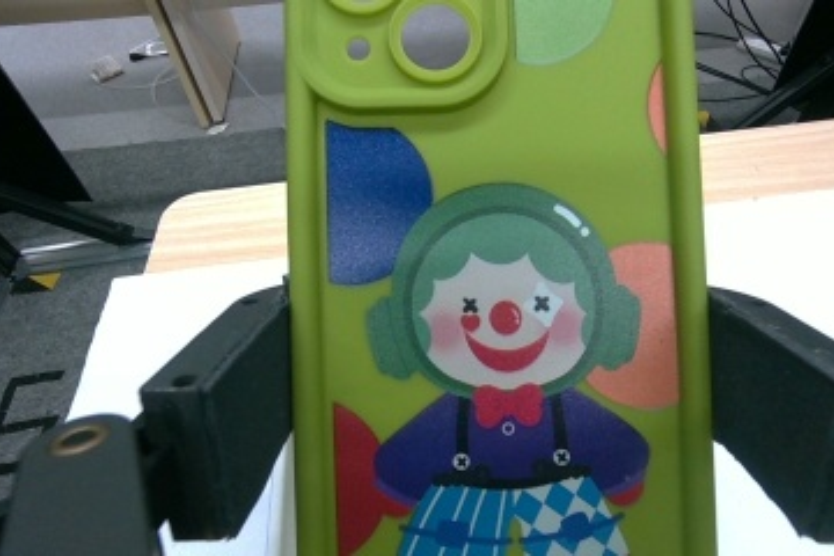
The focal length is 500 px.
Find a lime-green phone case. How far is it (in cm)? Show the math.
Location: (499, 283)
Endpoints: (293, 280), (703, 275)
Apparent size = √((703 - 293)² + (280 - 275)²) = 410 px
Real size ≈ 7.1 cm
Depth = focal length · real size / apparent size = 500 · 7.1 / 410 = 8.7 cm
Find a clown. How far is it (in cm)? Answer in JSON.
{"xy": [506, 313], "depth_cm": 8.7}
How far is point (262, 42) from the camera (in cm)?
192.7
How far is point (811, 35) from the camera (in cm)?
113.7
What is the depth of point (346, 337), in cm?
8.8
